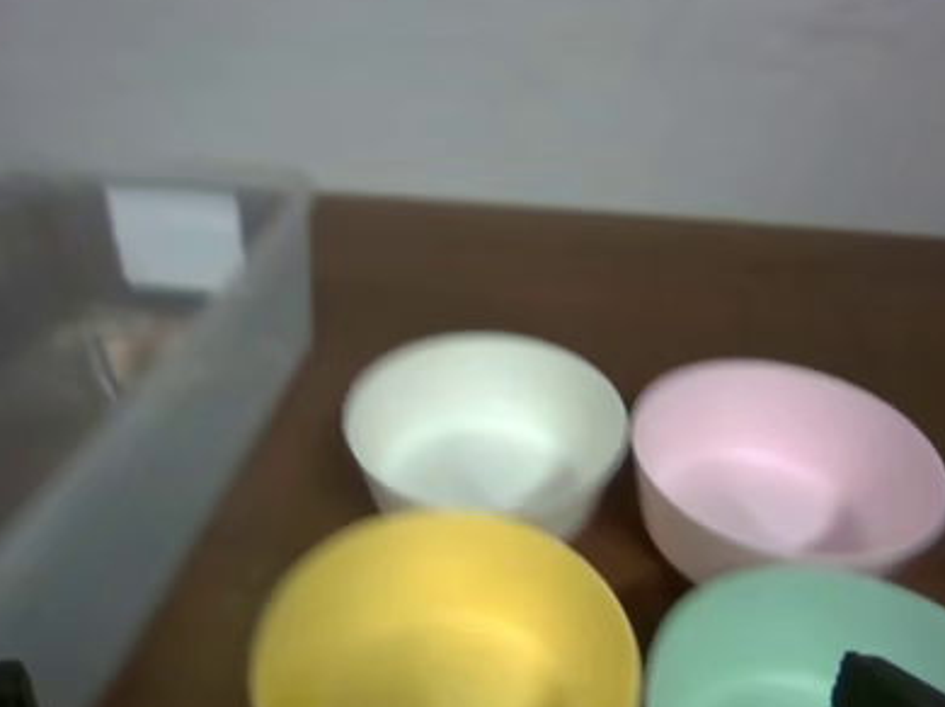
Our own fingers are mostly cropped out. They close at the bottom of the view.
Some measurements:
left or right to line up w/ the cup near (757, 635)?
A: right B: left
A: right
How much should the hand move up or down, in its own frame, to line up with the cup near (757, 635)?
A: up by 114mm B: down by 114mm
B: down by 114mm
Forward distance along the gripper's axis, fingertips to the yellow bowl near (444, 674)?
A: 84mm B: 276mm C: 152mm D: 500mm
C: 152mm
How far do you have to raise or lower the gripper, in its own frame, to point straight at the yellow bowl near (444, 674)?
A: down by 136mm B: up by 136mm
A: down by 136mm
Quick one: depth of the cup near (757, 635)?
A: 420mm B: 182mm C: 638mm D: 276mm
D: 276mm
